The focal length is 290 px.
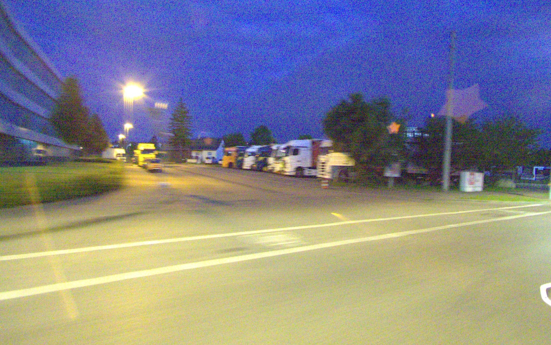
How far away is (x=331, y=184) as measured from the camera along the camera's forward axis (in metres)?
22.6

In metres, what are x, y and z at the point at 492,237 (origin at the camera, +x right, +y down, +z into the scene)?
(5.18, 1.48, 6.98)

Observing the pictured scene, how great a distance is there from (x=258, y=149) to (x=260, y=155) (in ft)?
3.14

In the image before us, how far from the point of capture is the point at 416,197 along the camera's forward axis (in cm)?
1668

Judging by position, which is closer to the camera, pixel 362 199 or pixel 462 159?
pixel 362 199

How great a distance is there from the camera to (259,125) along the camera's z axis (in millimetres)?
63818

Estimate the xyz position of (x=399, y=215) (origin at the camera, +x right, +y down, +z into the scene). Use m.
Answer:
(4.28, 1.42, 10.09)

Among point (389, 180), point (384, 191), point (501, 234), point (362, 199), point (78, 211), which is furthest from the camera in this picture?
point (389, 180)

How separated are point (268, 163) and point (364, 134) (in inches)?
901

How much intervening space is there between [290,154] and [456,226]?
22.9 meters

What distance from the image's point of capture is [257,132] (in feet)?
203

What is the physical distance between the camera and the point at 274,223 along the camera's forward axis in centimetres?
808

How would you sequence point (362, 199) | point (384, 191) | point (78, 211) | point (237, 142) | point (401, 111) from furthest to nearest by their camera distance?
point (237, 142) → point (401, 111) → point (384, 191) → point (362, 199) → point (78, 211)

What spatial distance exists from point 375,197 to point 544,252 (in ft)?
33.5

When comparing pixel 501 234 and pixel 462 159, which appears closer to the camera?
pixel 501 234

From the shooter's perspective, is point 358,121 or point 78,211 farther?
point 358,121

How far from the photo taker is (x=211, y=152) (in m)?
76.8

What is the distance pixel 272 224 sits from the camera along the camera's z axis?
800 cm

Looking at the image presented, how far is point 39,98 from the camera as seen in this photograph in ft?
132

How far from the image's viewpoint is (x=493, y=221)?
8863 millimetres

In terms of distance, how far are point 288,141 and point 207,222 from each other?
24.2m

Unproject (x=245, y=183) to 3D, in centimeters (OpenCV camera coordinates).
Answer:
(-214, 77, 2078)

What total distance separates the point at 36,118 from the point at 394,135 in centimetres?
4470
